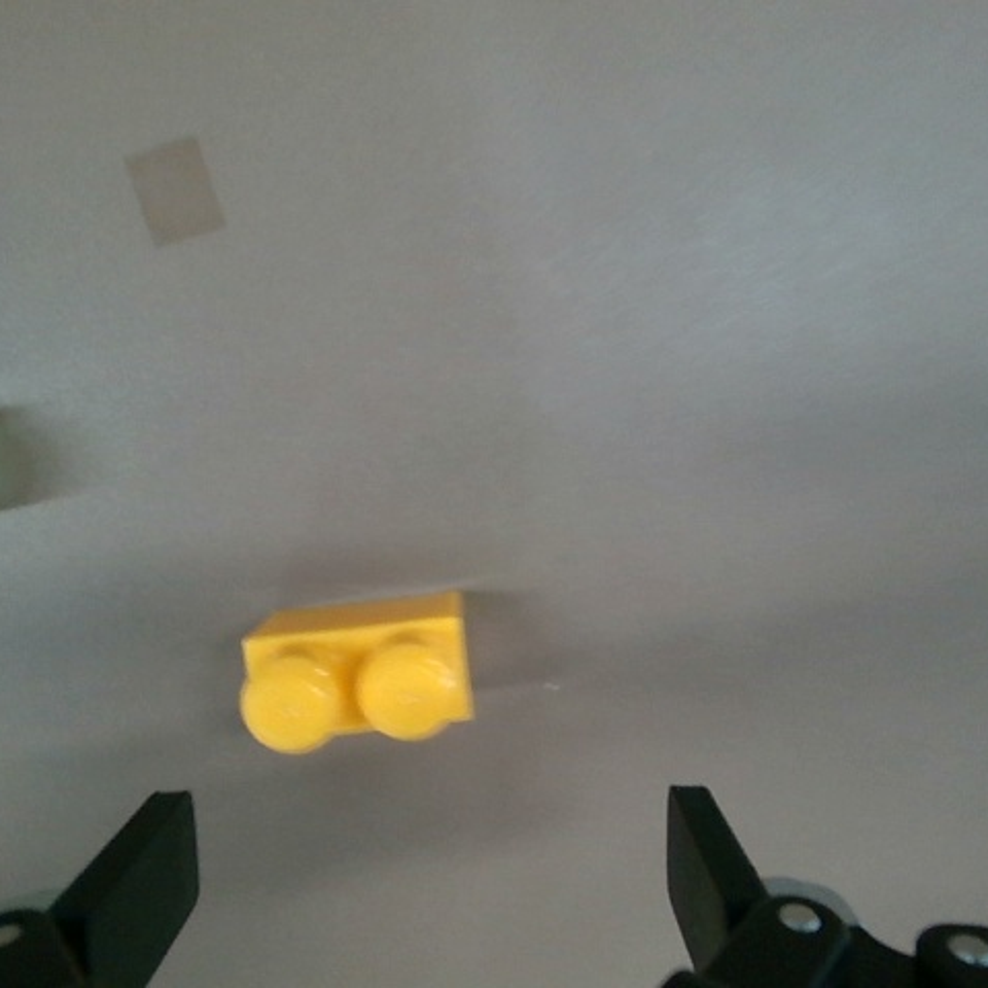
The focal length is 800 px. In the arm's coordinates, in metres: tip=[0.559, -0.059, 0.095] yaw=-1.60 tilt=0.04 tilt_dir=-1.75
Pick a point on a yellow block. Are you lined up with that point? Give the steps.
Yellow block: pixel (363, 672)
Where the gripper would land: (441, 713)
Offset right in the picture ≈ -0.022 m
Offset up in the picture ≈ 0.009 m
Picture right, in the arm's axes = (cos(yaw), sin(yaw)) = (cos(-1.60), sin(-1.60)) = (-0.029, -1.000)
Picture up, in the arm's axes = (-sin(yaw), cos(yaw)) = (1.000, -0.029)
Move = offset right × picture right + offset up × picture up = -0.022 × (-0.029, -1.000) + 0.009 × (1.000, -0.029) = (0.010, 0.022) m
Target = tip + move = (0.559, -0.059) + (0.010, 0.022) = (0.569, -0.037) m
Distance to move = √(0.010² + 0.022²) = 0.024 m
Lined up (within 0.02 m)? 0.024 ≥ 0.02, so no
